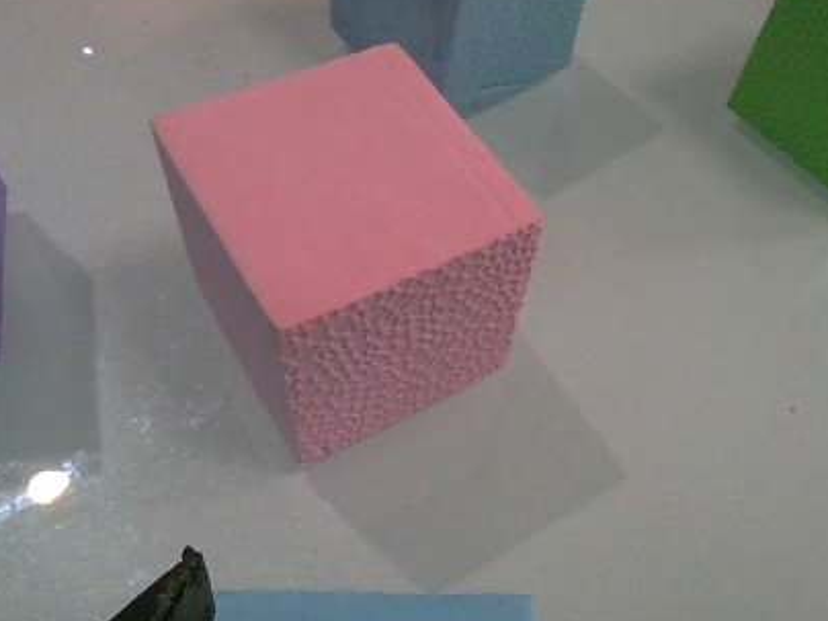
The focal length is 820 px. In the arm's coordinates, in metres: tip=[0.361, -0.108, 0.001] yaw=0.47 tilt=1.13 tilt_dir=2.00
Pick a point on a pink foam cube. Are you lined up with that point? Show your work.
Pink foam cube: at (349, 242)
Going straight down, the gripper lands at: (488, 617)
Error right in the picture ≈ -0.027 m
Error up in the picture ≈ 0.069 m
Picture right, in the arm's axes = (cos(yaw), sin(yaw)) = (cos(0.47), sin(0.47)) = (0.892, 0.453)
Picture up, in the arm's axes = (-sin(yaw), cos(yaw)) = (-0.453, 0.892)
Move = error right · picture right + error up · picture up = -0.027 · (0.892, 0.453) + 0.069 · (-0.453, 0.892) = (-0.055, 0.049) m
Goal = tip + move = (0.361, -0.108) + (-0.055, 0.049) = (0.306, -0.059) m
Distance to move = √((-0.055)² + 0.049²) = 0.074 m
Lined up (within 0.02 m)? 0.074 ≥ 0.02, so no
